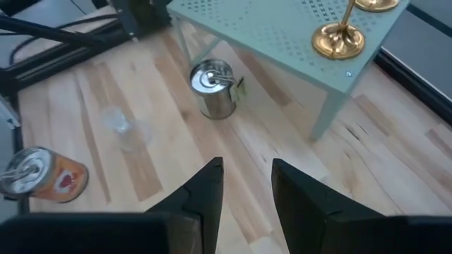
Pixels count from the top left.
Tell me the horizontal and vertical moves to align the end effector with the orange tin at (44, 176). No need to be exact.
left: 29 cm, down: 13 cm
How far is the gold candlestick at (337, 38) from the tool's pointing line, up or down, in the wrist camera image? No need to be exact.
up: 6 cm
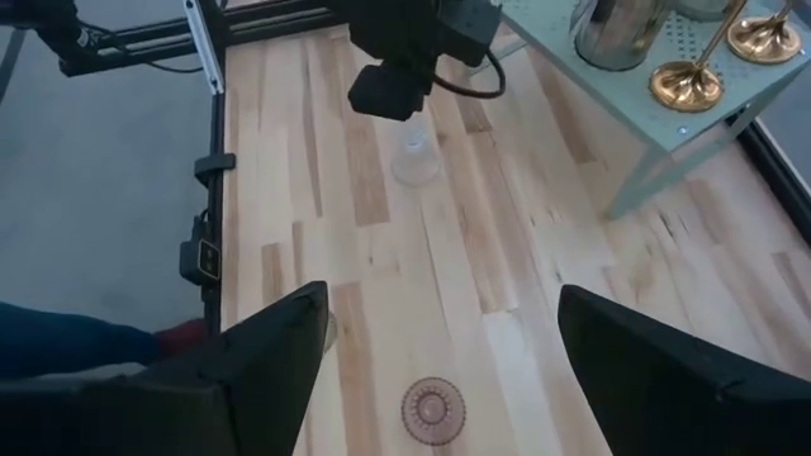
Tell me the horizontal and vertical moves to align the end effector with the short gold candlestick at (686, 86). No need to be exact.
right: 26 cm, up: 5 cm
